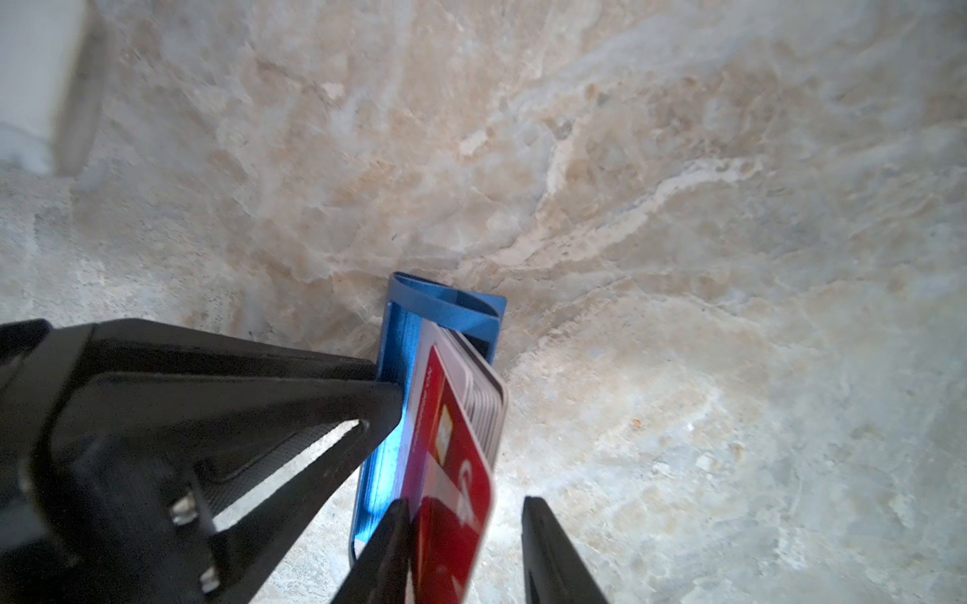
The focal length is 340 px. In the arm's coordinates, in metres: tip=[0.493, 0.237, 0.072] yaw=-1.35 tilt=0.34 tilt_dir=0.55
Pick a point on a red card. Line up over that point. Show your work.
Red card: pixel (449, 471)
Where the gripper would land: (462, 520)
Offset right in the picture ≈ -0.001 m
Offset up in the picture ≈ 0.021 m
Picture right, in the arm's axes = (cos(yaw), sin(yaw)) = (cos(-1.35), sin(-1.35)) = (0.219, -0.976)
Picture up, in the arm's axes = (-sin(yaw), cos(yaw)) = (0.976, 0.219)
Move = offset right × picture right + offset up × picture up = -0.001 × (0.219, -0.976) + 0.021 × (0.976, 0.219) = (0.020, 0.006) m
New position = tip + move = (0.493, 0.237) + (0.020, 0.006) = (0.513, 0.243) m
Distance to move = √(0.020² + 0.006²) = 0.021 m
Already lined up (within 0.02 m)? 0.021 ≥ 0.02, so no
